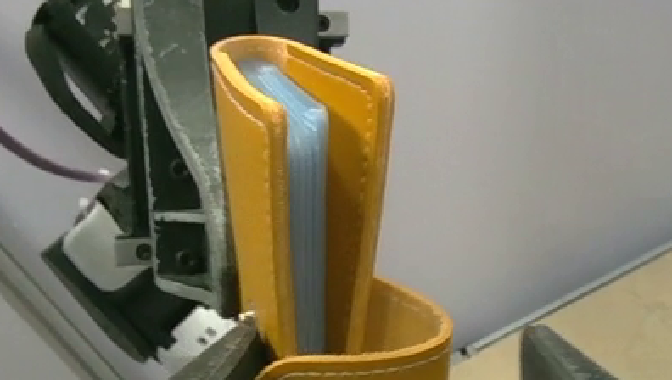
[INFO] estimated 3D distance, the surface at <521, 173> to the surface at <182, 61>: 656 millimetres
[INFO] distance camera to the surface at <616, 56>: 796 millimetres
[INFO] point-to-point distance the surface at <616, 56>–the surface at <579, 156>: 117 millimetres
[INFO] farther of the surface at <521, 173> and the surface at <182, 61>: the surface at <521, 173>
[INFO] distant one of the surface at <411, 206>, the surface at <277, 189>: the surface at <411, 206>
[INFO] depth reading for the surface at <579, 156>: 838 millimetres
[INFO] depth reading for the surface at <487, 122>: 807 millimetres
